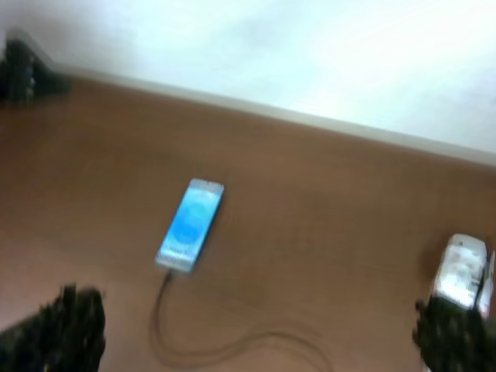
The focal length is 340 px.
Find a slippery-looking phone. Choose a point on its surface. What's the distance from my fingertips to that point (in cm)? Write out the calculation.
Where the fingertips would meet: pixel (265, 307), depth ~ 9.5 cm
Slippery-looking phone: pixel (179, 252), depth ~ 60.2 cm
Ahead = object depth - fingertip depth = 60.2 - 9.5 = 50.7 cm
Right of the fingertips ~ -15.7 cm
Down from the fingertips ~ 8.7 cm
Total distance = sqrt(ahead**2 + right**2 + down**2) = sqrt(50.7**2 + (-15.7)**2 + 8.7**2) = 53.8 cm
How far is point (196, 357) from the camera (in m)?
0.523
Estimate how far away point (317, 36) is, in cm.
53.4
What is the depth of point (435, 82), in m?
0.530
